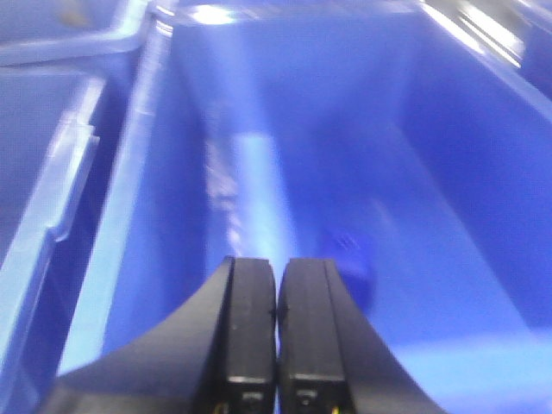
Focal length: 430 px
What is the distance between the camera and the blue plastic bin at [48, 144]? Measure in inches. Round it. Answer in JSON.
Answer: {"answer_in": 19}
